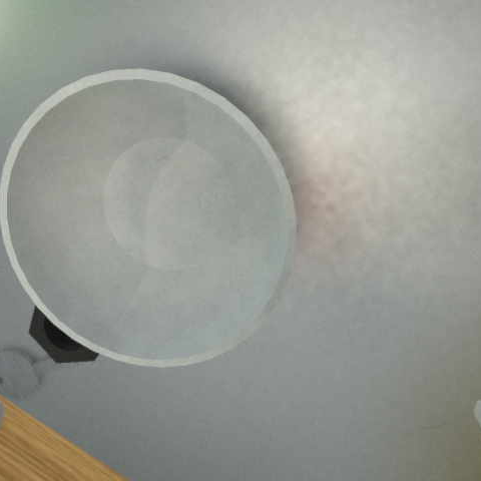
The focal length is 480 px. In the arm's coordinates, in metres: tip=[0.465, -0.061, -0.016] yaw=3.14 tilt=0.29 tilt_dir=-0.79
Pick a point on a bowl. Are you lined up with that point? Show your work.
Bowl: pixel (147, 217)
Spot straight below the gripper: (267, 271)
Error right in the picture ≈ -0.051 m
Error up in the picture ≈ 0.011 m
Picture right, in the arm's axes = (cos(yaw), sin(yaw)) = (cos(3.14), sin(3.14)) = (-1.000, 0.002)
Picture up, in the arm's axes = (-sin(yaw), cos(yaw)) = (-0.002, -1.000)
Move = error right × picture right + error up × picture up = -0.051 × (-1.000, 0.002) + 0.011 × (-0.002, -1.000) = (0.051, -0.011) m
New position = tip + move = (0.465, -0.061) + (0.051, -0.011) = (0.516, -0.072) m
Distance to move = √(0.051² + (-0.011)²) = 0.052 m
Lined up (within 0.02 m)? 0.052 ≥ 0.02, so no
